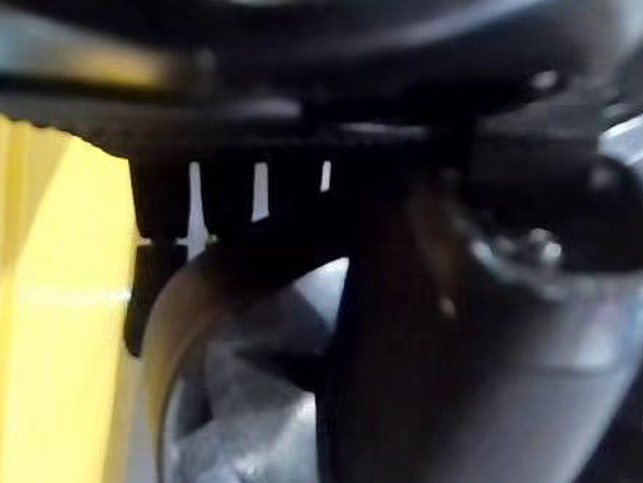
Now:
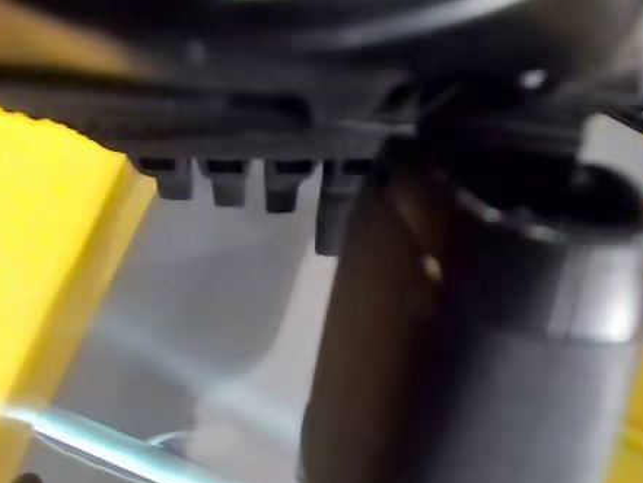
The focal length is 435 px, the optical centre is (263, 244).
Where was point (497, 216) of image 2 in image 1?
on the gripper
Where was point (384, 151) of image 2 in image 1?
on the gripper
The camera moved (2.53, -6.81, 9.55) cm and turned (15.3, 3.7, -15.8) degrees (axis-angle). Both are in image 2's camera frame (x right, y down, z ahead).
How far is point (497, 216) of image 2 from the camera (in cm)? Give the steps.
Match in image 1: it moves with the camera, so can't triangulate
Depth by eye: about 4.6 cm
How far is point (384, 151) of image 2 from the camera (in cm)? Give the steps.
Match in image 1: it moves with the camera, so can't triangulate
Depth by eye: about 6.1 cm
